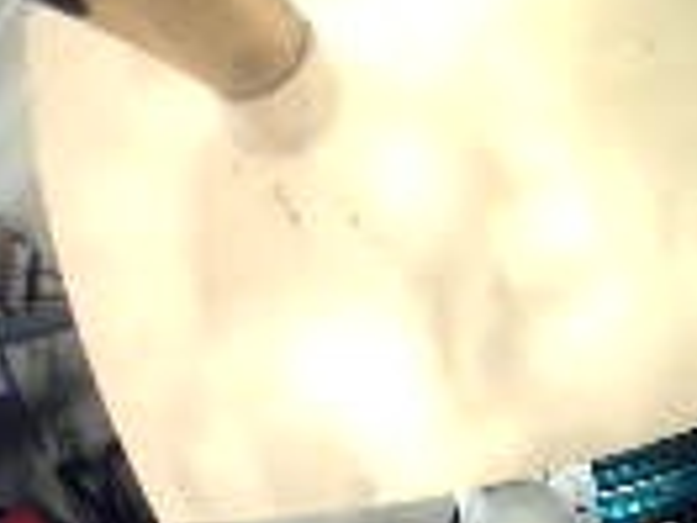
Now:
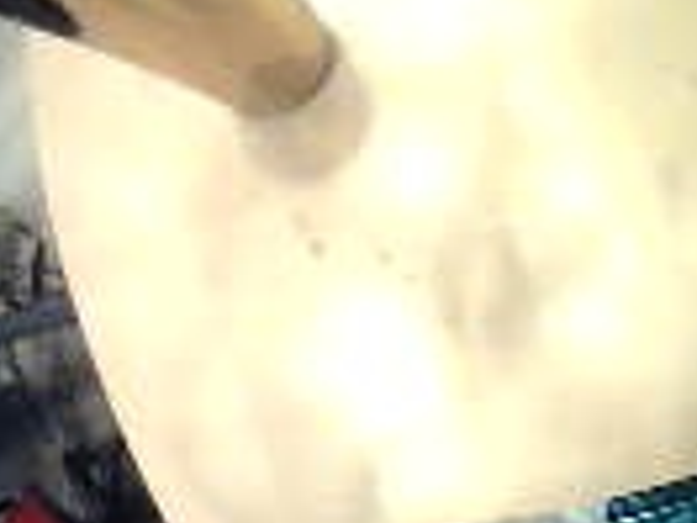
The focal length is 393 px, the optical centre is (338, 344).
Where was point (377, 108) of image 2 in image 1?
[359, 94]
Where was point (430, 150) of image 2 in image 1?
[408, 131]
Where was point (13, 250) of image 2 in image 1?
[8, 256]
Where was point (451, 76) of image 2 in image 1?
[427, 63]
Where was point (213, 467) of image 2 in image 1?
[203, 450]
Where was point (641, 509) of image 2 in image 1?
[633, 478]
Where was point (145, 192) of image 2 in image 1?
[140, 180]
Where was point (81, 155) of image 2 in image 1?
[81, 148]
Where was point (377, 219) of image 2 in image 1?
[360, 196]
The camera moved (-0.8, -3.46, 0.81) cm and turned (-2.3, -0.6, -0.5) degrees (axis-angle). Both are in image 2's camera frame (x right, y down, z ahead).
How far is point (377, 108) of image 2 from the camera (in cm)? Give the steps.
In image 1: (359, 94)
Lens distortion: too large to triangulate
Depth by eye: about 26.9 cm
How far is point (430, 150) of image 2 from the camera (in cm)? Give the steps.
In image 1: (408, 131)
Lens distortion: too large to triangulate
Depth by eye: about 26.6 cm
